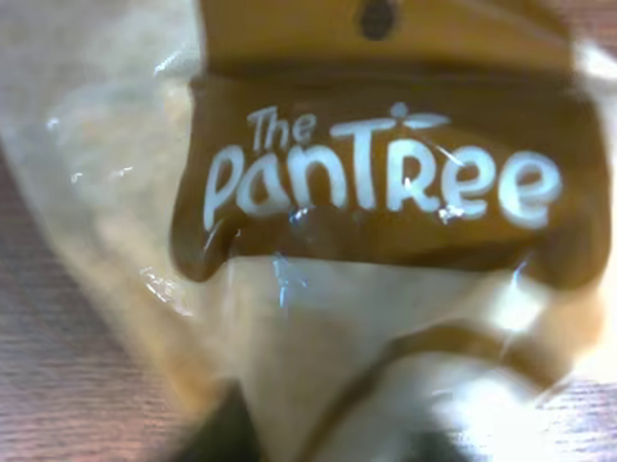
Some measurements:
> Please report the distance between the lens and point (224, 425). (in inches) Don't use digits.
Three inches.
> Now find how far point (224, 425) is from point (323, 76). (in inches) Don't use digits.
Three inches.
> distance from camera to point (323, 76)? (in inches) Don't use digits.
Four inches.
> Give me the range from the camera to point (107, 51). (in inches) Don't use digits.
Four inches.
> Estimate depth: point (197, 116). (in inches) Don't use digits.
Four inches.
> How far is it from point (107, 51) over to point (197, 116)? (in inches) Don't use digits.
One inch.
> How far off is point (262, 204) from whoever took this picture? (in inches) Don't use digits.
Four inches.
